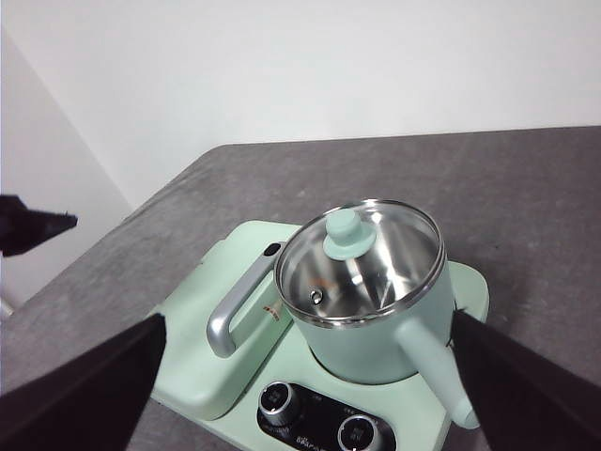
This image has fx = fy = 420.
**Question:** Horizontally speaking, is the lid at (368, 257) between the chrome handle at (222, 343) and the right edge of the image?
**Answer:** yes

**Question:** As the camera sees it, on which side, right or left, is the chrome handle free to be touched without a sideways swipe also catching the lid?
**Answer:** left

